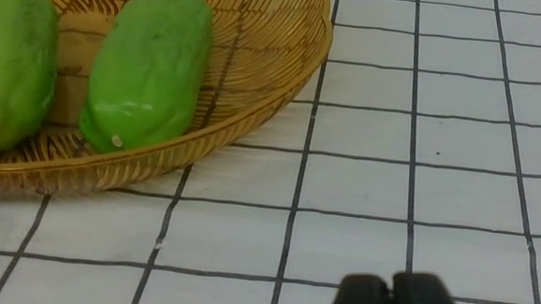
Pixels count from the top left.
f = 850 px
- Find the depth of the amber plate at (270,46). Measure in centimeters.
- ~44.3 cm
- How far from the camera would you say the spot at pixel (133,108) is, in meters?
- ~0.339 m
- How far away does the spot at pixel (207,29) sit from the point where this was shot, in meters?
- ~0.397 m
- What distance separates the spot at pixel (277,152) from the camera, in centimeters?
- ~38.0 cm
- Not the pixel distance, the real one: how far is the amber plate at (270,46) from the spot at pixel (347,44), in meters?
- ~0.045 m
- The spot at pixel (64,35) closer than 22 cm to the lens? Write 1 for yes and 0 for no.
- 0
